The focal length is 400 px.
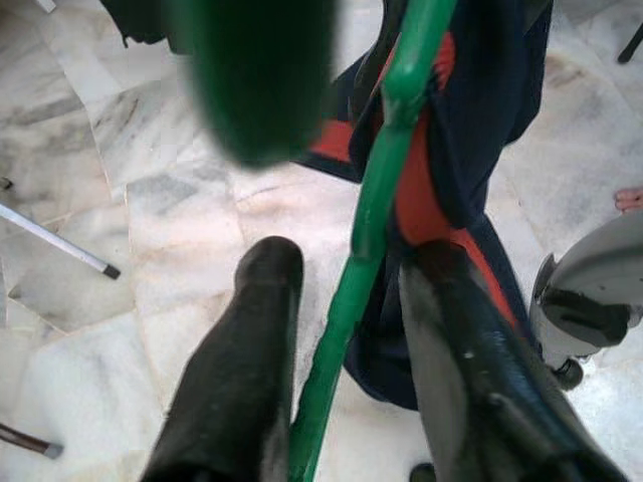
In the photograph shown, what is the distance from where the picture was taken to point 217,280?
2.904 ft

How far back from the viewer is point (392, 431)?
732 mm

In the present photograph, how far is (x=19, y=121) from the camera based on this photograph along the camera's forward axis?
1.152 m

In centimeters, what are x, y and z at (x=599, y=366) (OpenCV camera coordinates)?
(49.0, 21.9, 71.8)

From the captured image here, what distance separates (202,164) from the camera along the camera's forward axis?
1003 mm

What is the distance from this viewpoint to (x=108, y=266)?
902 millimetres

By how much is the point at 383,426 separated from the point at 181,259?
555 millimetres

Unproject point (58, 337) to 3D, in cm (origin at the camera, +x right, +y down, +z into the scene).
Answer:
(-58.8, 20.9, 88.5)

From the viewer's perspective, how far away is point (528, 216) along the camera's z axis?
0.864 meters

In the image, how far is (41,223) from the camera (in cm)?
100.9

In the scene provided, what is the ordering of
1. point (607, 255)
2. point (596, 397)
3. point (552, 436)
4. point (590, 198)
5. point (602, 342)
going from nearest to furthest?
point (552, 436), point (607, 255), point (602, 342), point (596, 397), point (590, 198)

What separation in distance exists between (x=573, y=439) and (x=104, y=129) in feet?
4.116

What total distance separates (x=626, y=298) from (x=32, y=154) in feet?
4.383

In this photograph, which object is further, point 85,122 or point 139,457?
point 85,122

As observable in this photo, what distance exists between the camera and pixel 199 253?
916 millimetres

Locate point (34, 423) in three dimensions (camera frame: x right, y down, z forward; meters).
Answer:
(-0.596, 0.370, 0.824)

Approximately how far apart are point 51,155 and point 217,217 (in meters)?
0.543

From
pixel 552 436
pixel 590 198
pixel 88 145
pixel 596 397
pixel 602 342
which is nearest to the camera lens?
pixel 552 436

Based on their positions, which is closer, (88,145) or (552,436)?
(552,436)

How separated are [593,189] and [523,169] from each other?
14.6cm

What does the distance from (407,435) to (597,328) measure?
0.437 meters

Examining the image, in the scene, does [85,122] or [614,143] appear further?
[85,122]

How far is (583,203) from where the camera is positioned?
2.817ft
